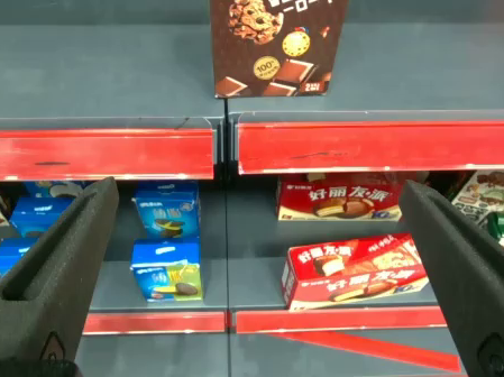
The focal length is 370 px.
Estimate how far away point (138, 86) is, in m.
0.307
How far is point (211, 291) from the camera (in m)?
0.634
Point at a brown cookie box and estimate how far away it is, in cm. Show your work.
Position in the image: (278, 46)
Opposite edges: (212, 49), (337, 49)
Span in the image = 337 - 212 = 125 px
Real span: about 9.6 cm
Distance from the camera = focal length * real span / span in the image = 370 * 9.6 / 125 = 28.4 cm
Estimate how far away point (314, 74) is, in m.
0.294
